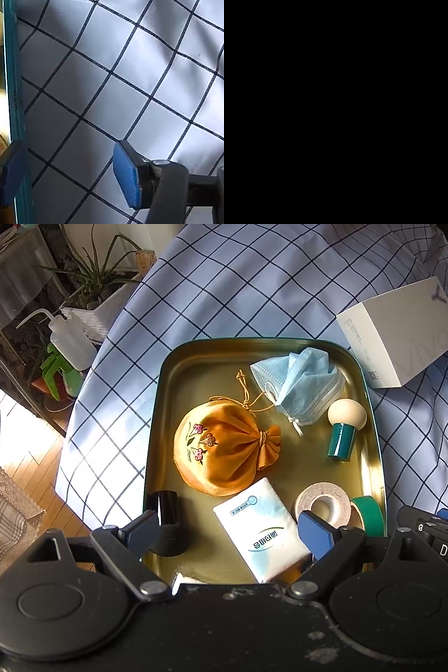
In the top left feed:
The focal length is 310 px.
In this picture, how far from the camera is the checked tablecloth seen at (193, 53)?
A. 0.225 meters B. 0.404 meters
A
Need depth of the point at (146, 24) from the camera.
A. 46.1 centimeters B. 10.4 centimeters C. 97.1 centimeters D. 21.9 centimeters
D
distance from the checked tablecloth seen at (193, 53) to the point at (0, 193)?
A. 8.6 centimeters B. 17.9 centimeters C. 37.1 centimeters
B
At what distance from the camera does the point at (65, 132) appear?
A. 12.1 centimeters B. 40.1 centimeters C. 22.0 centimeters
C
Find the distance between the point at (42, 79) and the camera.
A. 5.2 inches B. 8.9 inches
B
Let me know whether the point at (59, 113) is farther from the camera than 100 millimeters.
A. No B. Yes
B
